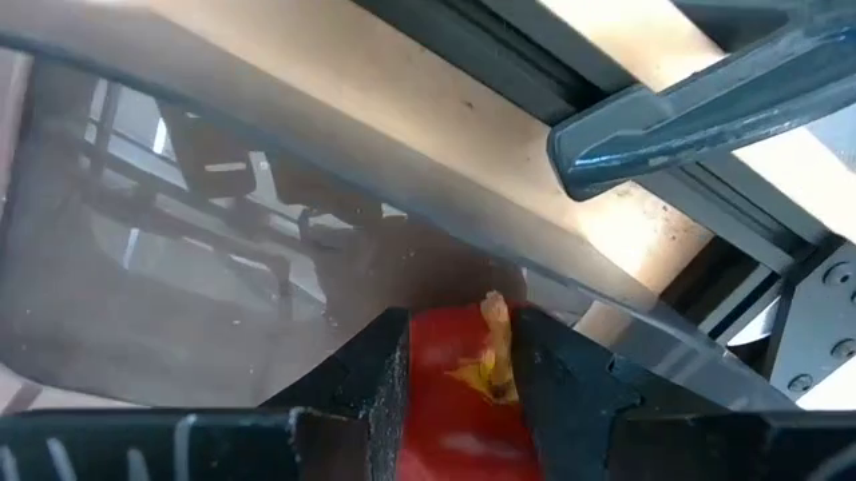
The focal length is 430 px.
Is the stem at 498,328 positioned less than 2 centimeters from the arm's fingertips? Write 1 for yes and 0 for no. 1
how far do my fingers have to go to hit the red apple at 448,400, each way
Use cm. left 0.5, down 1.1, back 1.8
